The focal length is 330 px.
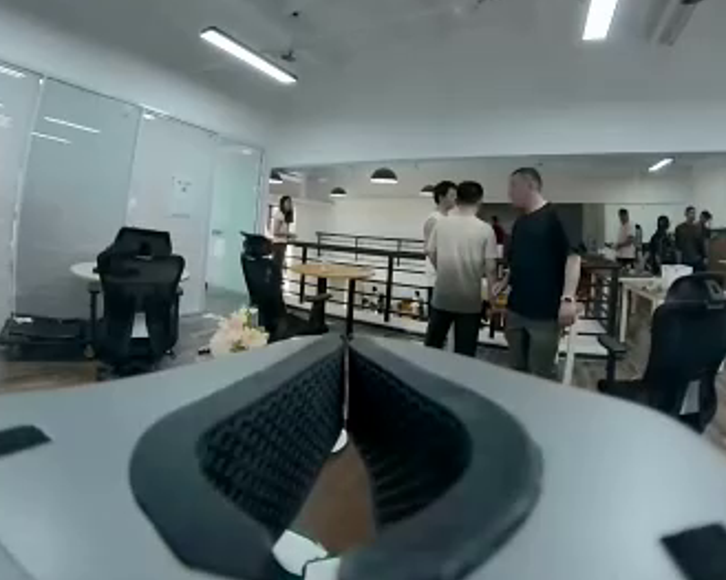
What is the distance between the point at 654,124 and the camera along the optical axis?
2.414m

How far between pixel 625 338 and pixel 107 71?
6.278 meters

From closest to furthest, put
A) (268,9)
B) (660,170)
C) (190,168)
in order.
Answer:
(268,9) → (190,168) → (660,170)

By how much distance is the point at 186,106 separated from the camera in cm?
319.2

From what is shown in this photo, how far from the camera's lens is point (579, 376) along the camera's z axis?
2732 mm

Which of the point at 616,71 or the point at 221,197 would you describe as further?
the point at 221,197

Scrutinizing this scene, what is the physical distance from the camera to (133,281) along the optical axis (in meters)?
1.746

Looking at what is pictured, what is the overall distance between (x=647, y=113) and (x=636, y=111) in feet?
0.389

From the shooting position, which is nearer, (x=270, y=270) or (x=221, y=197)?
(x=270, y=270)

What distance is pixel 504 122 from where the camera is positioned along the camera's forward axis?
10.049ft

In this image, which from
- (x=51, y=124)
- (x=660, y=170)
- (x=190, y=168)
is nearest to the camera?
(x=51, y=124)

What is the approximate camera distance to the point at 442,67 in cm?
322.9

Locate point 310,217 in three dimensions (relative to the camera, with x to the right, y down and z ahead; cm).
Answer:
(-107.1, -142.8, 655.0)

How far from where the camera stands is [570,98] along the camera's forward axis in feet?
8.923

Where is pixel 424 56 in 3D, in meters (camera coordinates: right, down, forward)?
(0.782, -2.753, 3.292)

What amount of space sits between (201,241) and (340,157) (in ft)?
6.750

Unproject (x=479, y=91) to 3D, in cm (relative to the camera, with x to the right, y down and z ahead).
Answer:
(133.5, -211.2, 310.4)

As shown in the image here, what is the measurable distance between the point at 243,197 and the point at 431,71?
10.065 ft

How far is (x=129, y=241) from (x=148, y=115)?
214.1 cm

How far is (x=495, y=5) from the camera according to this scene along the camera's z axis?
94.29 inches

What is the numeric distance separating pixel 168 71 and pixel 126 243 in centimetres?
259.3

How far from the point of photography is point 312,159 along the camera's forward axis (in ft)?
13.690

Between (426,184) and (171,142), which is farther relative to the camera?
(426,184)
